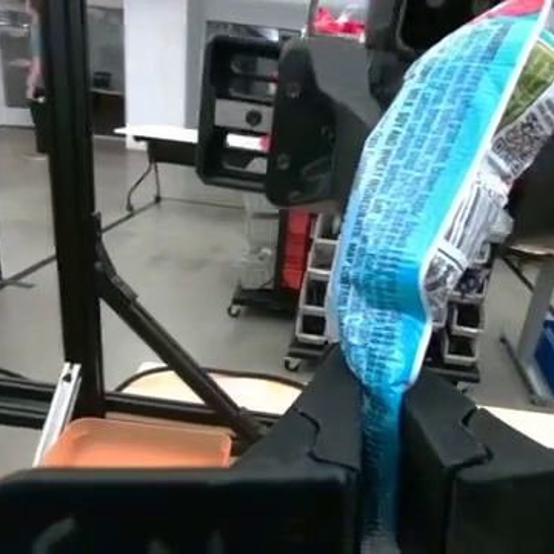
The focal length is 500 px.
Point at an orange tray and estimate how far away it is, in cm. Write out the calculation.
Position in the image: (97, 443)
Endpoints: (54, 443), (231, 443)
Span in the image = 231 - 54 = 177 px
Physical span ≈ 18.8 cm
Distance from the camera = focal length * physical span / span in the image = 500 * 18.8 / 177 = 53.1 cm
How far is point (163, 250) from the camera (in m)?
3.79
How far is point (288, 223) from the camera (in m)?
2.66
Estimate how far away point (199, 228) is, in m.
4.43
